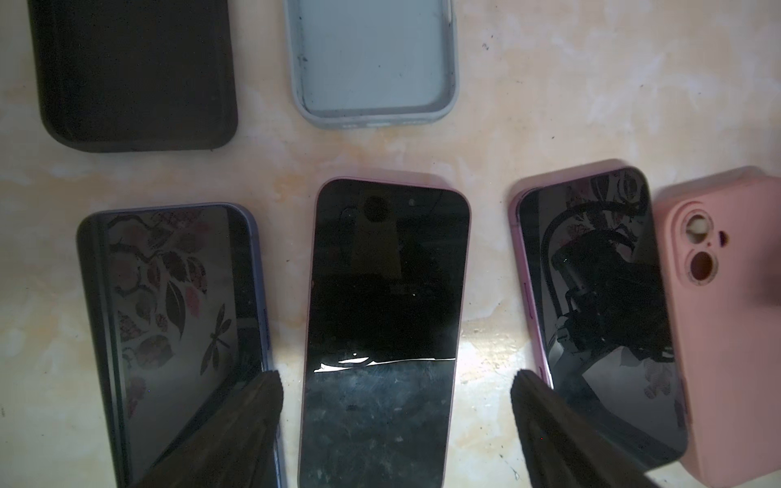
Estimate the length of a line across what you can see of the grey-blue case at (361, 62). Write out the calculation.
Physical size ≈ 7.8 cm
Opposite edges: (290, 65), (457, 59)
Size in pixels = sqrt((457 - 290)^2 + (65 - 59)^2) = 167 px
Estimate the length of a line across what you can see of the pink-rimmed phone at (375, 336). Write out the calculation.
Physical size ≈ 7.2 cm
Opposite edges: (307, 332), (459, 343)
Size in pixels = sqrt((459 - 307)^2 + (343 - 332)^2) = 152 px
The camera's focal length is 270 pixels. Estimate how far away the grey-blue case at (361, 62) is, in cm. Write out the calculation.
Depth = focal length * physical size / size in pixels = 270 * 7.8 / 167 = 12.6 cm
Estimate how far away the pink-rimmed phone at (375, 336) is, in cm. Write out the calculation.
Depth = focal length * physical size / size in pixels = 270 * 7.2 / 152 = 12.8 cm
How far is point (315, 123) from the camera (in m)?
0.13
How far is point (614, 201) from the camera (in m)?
0.14
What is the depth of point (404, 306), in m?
0.13
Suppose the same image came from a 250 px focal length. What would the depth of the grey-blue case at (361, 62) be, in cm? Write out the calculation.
Depth = focal length * physical size / size in pixels = 250 * 7.8 / 167 = 11.7 cm
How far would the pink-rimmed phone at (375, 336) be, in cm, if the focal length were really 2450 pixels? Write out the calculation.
Depth = focal length * physical size / size in pixels = 2450 * 7.2 / 152 = 116.1 cm
